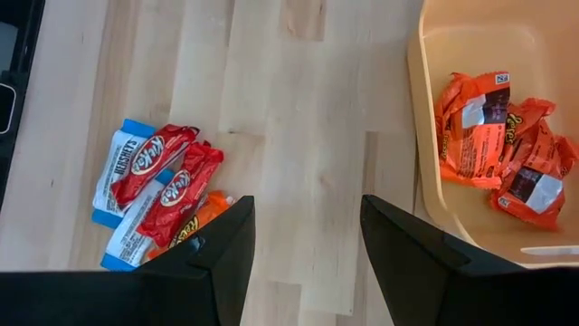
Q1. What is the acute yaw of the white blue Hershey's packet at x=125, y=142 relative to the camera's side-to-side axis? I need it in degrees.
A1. 73 degrees

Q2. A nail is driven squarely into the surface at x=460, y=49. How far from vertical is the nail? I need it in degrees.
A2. 1 degree

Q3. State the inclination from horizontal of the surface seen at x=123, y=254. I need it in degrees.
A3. 9 degrees

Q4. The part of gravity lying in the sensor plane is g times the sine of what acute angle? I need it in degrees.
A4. 7 degrees

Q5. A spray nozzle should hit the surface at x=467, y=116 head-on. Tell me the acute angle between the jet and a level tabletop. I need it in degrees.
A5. 56 degrees

